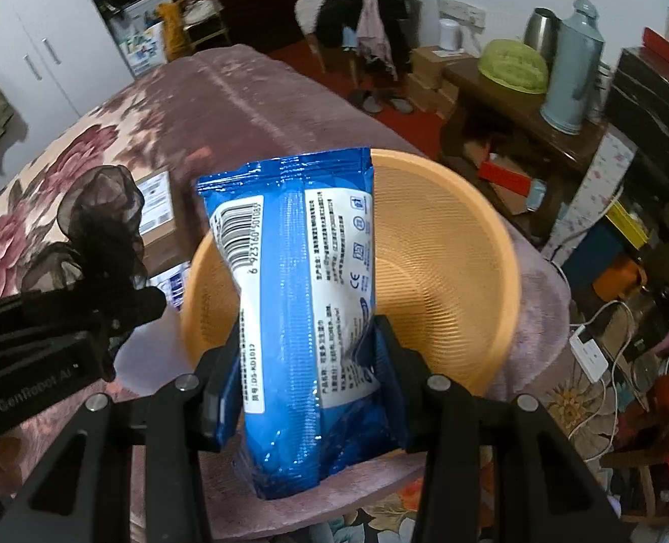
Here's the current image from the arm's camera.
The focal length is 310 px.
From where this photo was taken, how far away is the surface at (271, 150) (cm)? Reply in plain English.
Somewhere near 46.7 centimetres.
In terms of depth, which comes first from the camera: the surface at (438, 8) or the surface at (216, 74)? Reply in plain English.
The surface at (216, 74) is nearer.
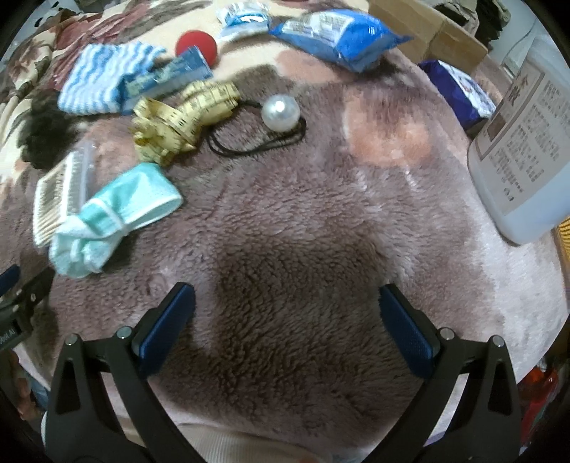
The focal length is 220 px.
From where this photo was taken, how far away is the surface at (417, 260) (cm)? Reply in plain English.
Somewhere near 9.0 centimetres.
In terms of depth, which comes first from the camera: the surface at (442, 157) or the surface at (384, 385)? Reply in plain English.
The surface at (384, 385) is nearer.
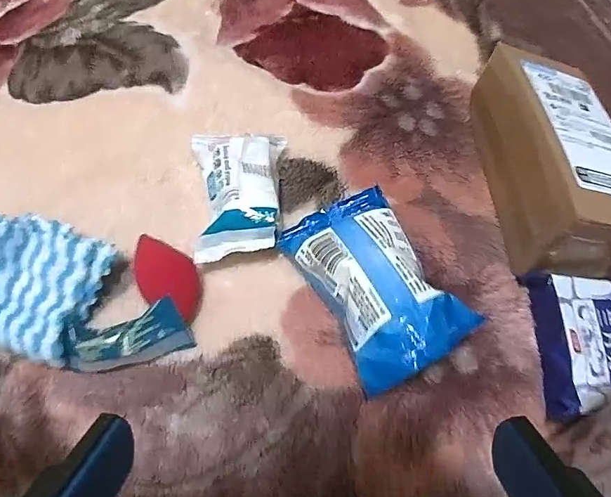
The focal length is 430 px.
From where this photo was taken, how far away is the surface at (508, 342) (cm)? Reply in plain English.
Somewhere near 24.0 centimetres.
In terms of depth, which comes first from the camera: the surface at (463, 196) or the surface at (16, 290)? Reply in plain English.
The surface at (16, 290) is nearer.
